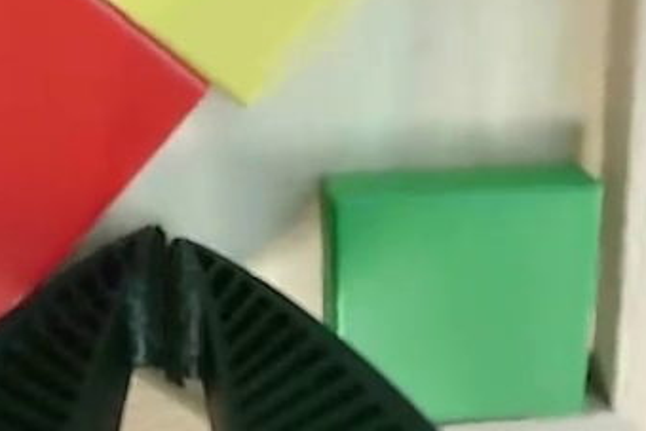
For a 6cm opening, is the green square narrow enough?
Options: No | Yes
Yes
For this image, determine the depth of the green square.
Options: 11.2cm | 17.8cm
11.2cm
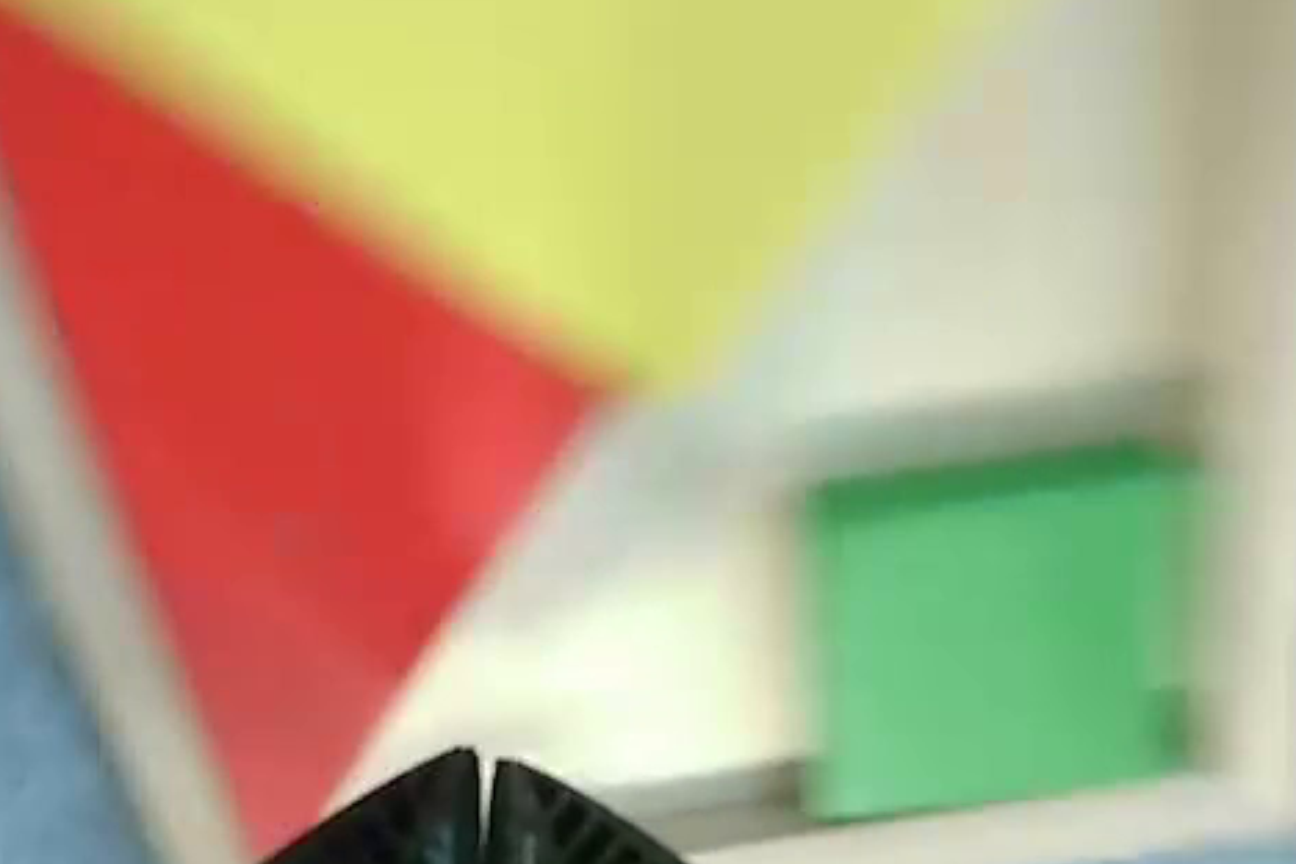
For this image, determine the depth of the green square.
Options: 11.9cm | 7.5cm
11.9cm
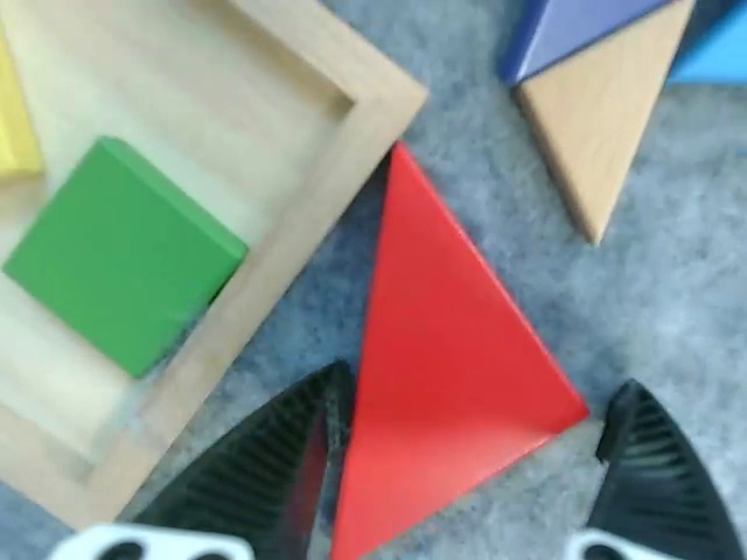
For this image, determine the depth of the red triangle near (462,391).
Options: 6.8cm | 10.9cm
10.9cm
